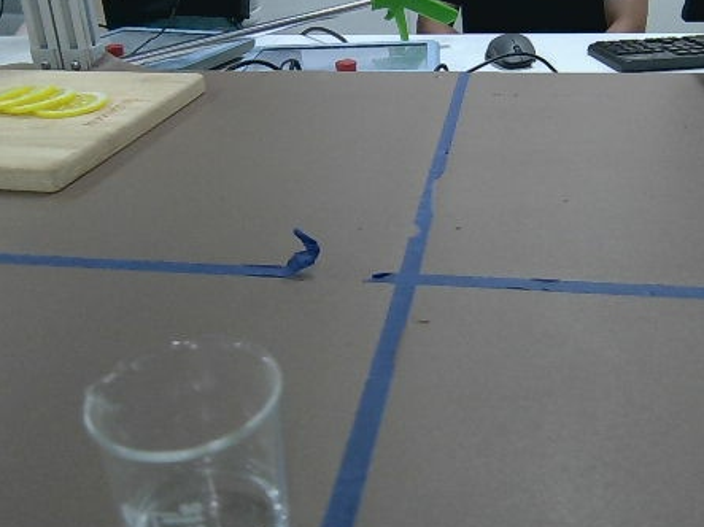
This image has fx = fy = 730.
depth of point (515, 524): 8.9 inches
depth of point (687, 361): 11.4 inches
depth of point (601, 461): 9.7 inches
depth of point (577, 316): 12.7 inches
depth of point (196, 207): 17.7 inches
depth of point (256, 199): 17.9 inches
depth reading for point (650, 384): 11.0 inches
